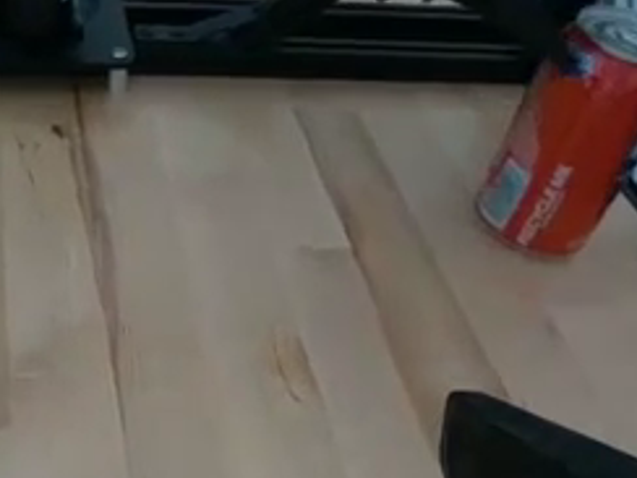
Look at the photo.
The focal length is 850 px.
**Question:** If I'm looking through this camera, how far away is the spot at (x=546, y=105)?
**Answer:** 17.9in

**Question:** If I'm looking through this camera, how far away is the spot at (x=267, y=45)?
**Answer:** 22.4in

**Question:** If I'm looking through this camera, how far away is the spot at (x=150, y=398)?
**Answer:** 14.2in

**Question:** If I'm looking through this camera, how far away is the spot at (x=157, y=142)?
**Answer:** 19.6in

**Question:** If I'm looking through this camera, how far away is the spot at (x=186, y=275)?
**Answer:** 16.6in

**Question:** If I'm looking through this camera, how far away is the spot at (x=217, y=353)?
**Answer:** 15.4in

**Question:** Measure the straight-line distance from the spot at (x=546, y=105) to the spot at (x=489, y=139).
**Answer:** 5.1in

